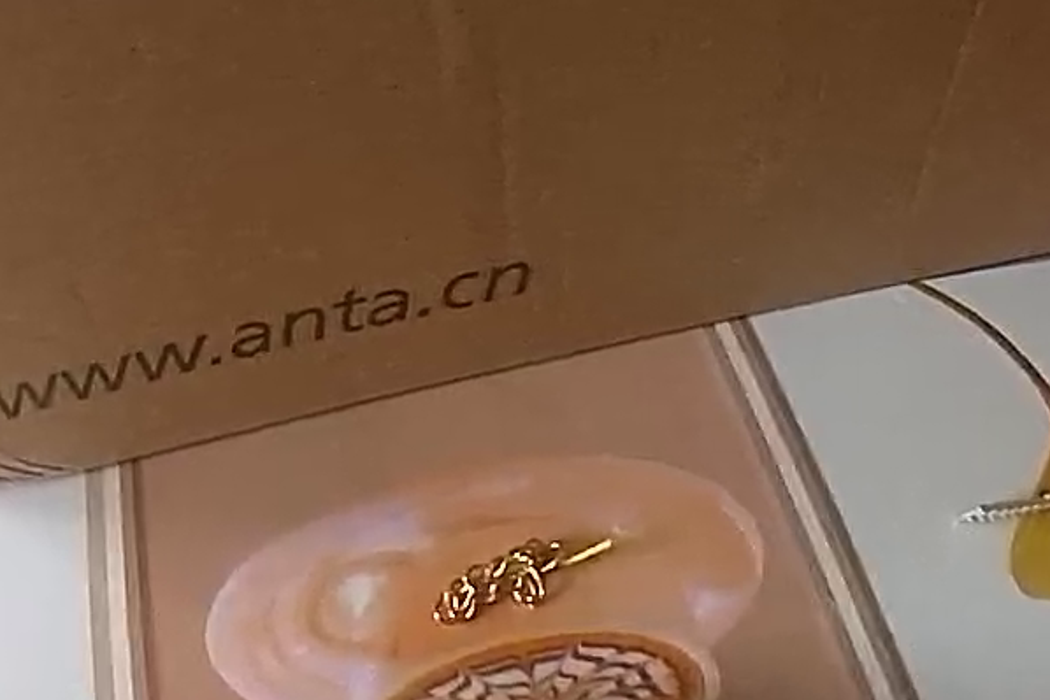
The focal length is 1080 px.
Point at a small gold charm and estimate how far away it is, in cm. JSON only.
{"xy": [515, 578], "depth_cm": 14.2}
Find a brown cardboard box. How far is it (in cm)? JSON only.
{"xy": [134, 30], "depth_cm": 9.7}
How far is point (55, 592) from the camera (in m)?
0.144
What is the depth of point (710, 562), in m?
0.143
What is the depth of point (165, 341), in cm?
13.7
